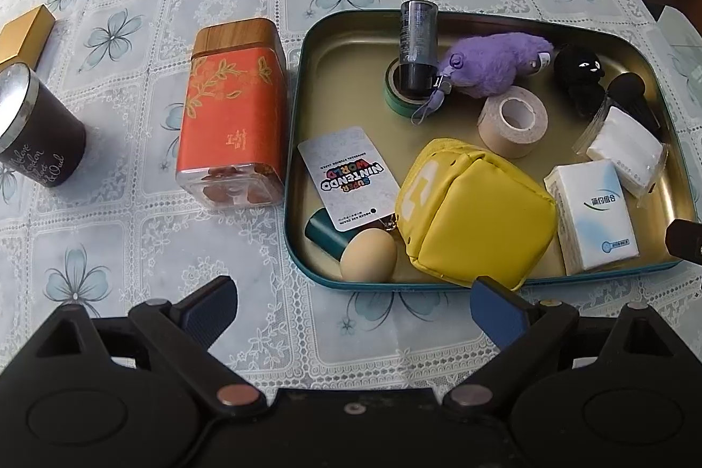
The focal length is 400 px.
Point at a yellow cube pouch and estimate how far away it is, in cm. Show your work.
Location: (476, 213)
Edge pixels: (440, 279), (505, 160)
Apparent span = sqrt((505 - 440)^2 + (279 - 160)^2) = 136 px
Physical span ≈ 6.7 cm
Depth = focal length * physical span / apparent span = 400 * 6.7 / 136 = 19.7 cm
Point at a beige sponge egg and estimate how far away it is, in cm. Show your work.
Location: (369, 255)
Edge pixels: (341, 255), (397, 255)
Apparent span = 397 - 341 = 56 px
Physical span ≈ 3.3 cm
Depth = focal length * physical span / apparent span = 400 * 3.3 / 56 = 23.6 cm
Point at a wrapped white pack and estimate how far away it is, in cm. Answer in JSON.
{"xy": [625, 149], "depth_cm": 25.9}
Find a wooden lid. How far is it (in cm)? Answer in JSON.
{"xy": [235, 36], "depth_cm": 25.9}
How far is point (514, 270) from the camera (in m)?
0.190
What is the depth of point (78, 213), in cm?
28.5
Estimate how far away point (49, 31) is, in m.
0.370
